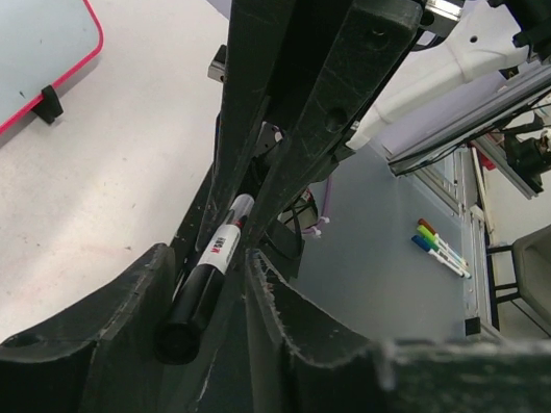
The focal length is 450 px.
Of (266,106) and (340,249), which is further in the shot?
(340,249)

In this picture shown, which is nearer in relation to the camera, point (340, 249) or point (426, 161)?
point (340, 249)

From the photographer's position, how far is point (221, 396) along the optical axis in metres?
0.45

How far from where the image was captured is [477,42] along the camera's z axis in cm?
46.0

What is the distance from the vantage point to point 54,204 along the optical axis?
0.42 m

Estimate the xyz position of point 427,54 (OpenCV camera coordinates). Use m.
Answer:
(0.154, -0.156, 0.479)

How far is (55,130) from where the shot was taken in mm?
452

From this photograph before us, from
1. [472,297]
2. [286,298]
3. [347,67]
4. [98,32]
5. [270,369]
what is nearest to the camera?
[270,369]

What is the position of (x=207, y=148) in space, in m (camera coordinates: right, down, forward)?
(-0.090, -0.077, 0.590)

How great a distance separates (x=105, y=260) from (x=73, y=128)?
0.15 metres

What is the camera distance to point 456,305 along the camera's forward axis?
83.6 centimetres

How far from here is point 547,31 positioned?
1.424ft

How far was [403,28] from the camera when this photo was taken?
0.15 metres

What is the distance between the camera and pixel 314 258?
25.07 inches

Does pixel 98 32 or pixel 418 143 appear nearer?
pixel 98 32

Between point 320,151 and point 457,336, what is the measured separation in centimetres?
72.0

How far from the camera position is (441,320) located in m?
0.78

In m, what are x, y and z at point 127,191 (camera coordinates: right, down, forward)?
(-0.162, -0.016, 0.480)

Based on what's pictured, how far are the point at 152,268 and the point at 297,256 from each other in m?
0.50

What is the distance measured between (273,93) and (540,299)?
2.27m

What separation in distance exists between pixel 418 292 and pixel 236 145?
26.09 inches

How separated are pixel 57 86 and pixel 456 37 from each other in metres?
0.41

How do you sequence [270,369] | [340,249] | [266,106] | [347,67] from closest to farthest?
[270,369] → [347,67] → [266,106] → [340,249]
